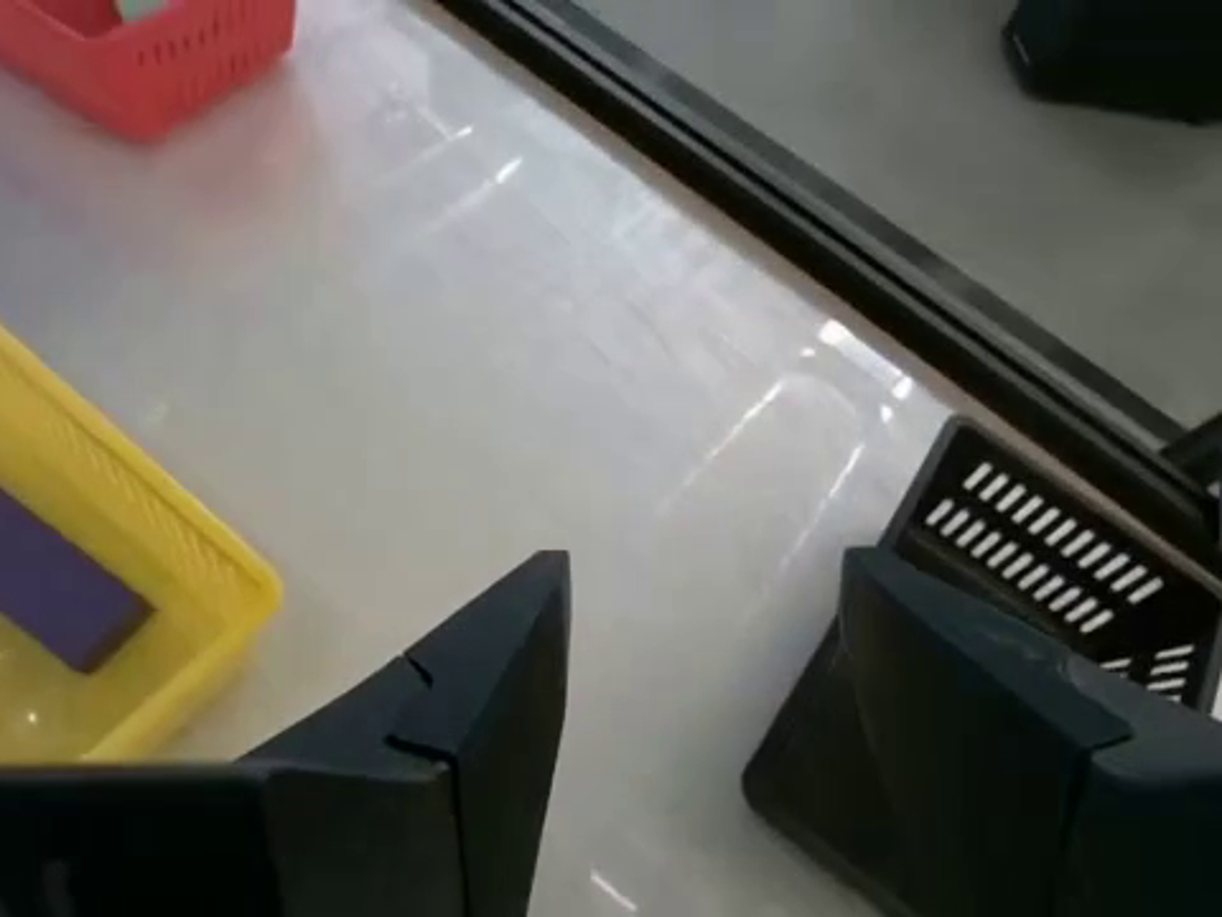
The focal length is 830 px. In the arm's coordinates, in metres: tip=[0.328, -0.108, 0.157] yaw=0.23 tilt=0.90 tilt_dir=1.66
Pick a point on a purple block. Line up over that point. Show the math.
Purple block: at (31, 574)
Where the gripper would land: (578, 798)
Error right in the image ≈ -0.163 m
Error up in the image ≈ 0.048 m
Image right, in the arm's axes = (cos(yaw), sin(yaw)) = (cos(0.23), sin(0.23)) = (0.974, 0.228)
Image up, in the arm's axes = (-sin(yaw), cos(yaw)) = (-0.228, 0.974)
Move = error right × image right + error up × image up = -0.163 × (0.974, 0.228) + 0.048 × (-0.228, 0.974) = (-0.170, 0.010) m
Goal = tip + move = (0.328, -0.108) + (-0.170, 0.010) = (0.158, -0.098) m
Length of the move = √((-0.170)² + 0.010²) = 0.170 m
Lined up to begin with (within 0.02 m)? 0.170 ≥ 0.02, so no
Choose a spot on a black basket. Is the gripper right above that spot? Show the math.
Black basket: at (994, 526)
Where the gripper would land: (578, 798)
Error right in the image ≈ 0.145 m
Error up in the image ≈ 0.092 m
Image right, in the arm's axes = (cos(yaw), sin(yaw)) = (cos(0.23), sin(0.23)) = (0.974, 0.228)
Image up, in the arm's axes = (-sin(yaw), cos(yaw)) = (-0.228, 0.974)
Move = error right × image right + error up × image up = 0.145 × (0.974, 0.228) + 0.092 × (-0.228, 0.974) = (0.120, 0.123) m
Goal = tip + move = (0.328, -0.108) + (0.120, 0.123) = (0.448, 0.015) m
Length of the move = √(0.120² + 0.123²) = 0.172 m
Lined up (within 0.02 m)? 0.172 ≥ 0.02, so no
